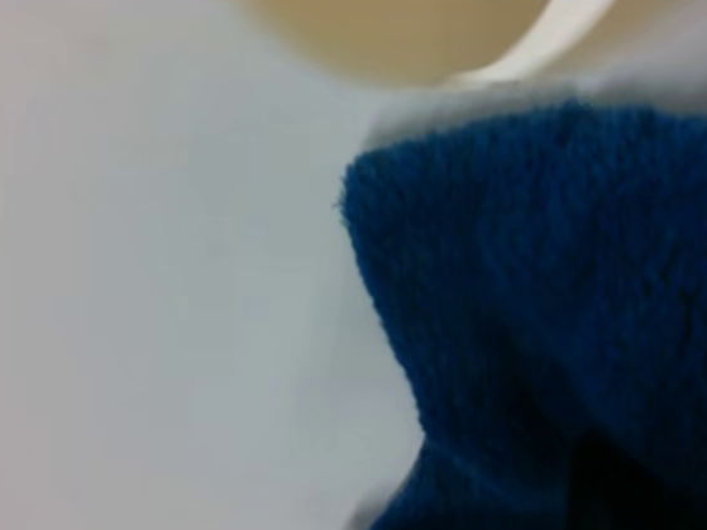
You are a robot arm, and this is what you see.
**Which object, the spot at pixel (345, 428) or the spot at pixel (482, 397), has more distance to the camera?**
spot at pixel (345, 428)

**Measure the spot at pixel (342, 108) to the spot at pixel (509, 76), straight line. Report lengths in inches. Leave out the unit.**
1.0

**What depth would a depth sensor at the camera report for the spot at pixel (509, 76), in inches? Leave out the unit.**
4.6

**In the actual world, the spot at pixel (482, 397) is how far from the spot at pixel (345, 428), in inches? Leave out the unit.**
1.2

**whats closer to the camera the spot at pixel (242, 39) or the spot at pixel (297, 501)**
spot at pixel (242, 39)

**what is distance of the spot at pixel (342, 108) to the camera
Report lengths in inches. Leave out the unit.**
4.9

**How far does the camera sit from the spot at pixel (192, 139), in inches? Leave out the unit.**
5.2

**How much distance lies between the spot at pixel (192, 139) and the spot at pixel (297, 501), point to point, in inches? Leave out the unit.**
2.9

